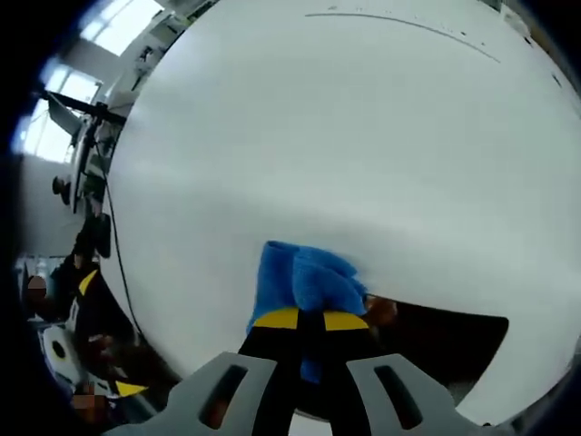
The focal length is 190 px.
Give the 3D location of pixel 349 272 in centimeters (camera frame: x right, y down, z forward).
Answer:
(2.8, 3.0, 10.8)

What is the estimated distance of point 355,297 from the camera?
10.2 cm

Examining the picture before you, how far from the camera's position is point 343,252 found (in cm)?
13.4

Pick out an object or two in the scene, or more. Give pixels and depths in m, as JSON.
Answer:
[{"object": "blue cloth", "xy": [304, 279], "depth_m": 0.103}]

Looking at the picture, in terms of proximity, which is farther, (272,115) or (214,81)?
(214,81)

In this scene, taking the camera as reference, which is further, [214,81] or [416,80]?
[214,81]

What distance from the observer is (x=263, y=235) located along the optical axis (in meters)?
0.15

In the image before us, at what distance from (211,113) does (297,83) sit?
4.16 inches

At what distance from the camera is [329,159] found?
0.14 m

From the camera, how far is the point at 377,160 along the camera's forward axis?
0.13m

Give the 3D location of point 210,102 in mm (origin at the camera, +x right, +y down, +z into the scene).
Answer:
(-113, -147, 182)

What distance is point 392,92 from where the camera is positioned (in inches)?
5.03

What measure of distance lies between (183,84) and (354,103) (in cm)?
27.9

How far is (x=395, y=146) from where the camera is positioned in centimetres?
12.7

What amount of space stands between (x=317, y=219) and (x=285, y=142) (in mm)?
71

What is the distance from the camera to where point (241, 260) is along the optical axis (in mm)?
156

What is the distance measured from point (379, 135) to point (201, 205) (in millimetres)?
173

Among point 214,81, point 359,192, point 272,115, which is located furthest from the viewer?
point 214,81
